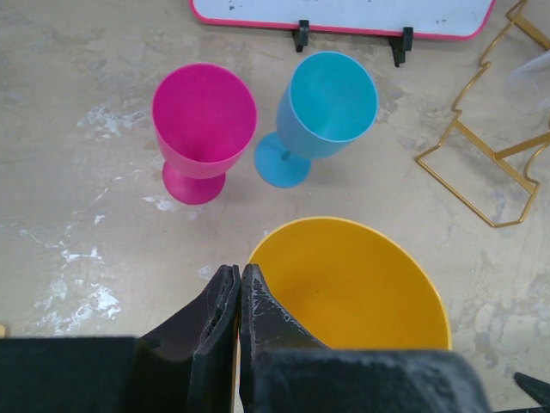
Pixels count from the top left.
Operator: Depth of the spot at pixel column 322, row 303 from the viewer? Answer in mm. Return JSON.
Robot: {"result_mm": 186}
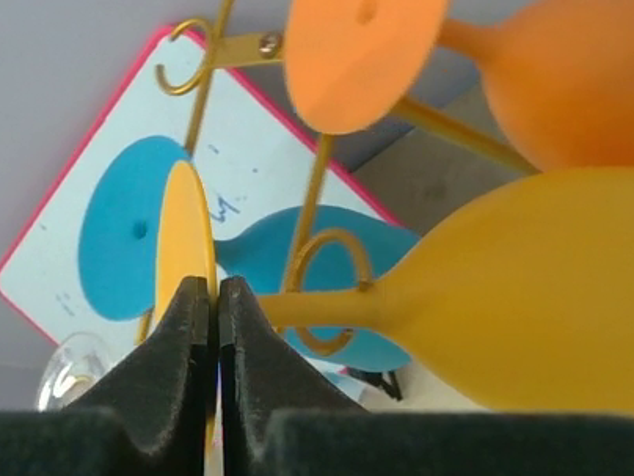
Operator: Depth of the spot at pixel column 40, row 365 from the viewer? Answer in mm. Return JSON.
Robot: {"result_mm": 1052}
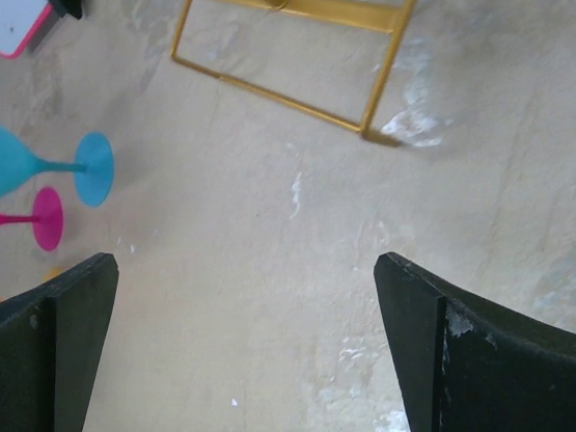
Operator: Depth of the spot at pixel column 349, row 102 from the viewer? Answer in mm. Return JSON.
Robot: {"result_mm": 269}
